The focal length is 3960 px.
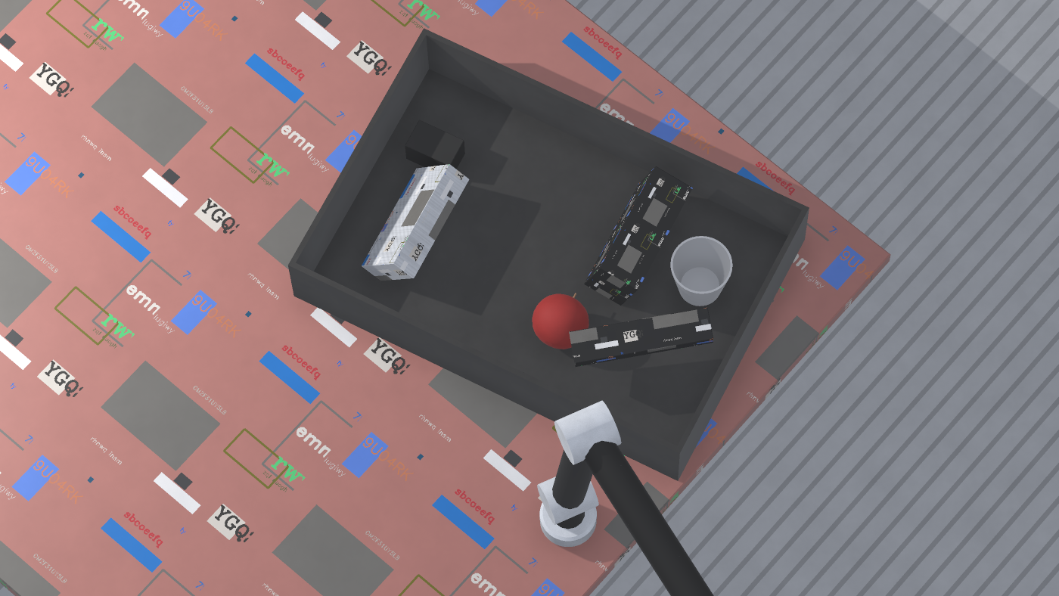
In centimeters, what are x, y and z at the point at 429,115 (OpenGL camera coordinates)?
(-14.3, 26.0, -564.0)

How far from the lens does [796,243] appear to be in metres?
5.499

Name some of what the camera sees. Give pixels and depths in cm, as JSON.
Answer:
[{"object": "box", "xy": [415, 222], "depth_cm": 547.9}]

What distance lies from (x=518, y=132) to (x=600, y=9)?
0.809m

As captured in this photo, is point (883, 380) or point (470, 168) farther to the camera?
point (883, 380)

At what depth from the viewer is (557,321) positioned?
17.867 feet

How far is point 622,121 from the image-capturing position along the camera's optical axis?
18.064 ft

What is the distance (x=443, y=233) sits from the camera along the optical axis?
5.576 m

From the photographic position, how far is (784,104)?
6330mm

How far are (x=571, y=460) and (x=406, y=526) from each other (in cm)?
58.3

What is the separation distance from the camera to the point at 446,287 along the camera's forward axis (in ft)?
18.200

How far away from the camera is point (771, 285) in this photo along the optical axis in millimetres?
5453

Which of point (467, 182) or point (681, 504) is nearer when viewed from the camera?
point (467, 182)

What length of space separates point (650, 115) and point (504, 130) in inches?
8.23

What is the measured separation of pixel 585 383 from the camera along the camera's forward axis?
216.29 inches

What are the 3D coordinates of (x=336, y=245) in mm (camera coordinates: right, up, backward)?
(-271, 74, -5572)

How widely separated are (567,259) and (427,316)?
214 mm

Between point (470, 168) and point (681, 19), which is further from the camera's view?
point (681, 19)
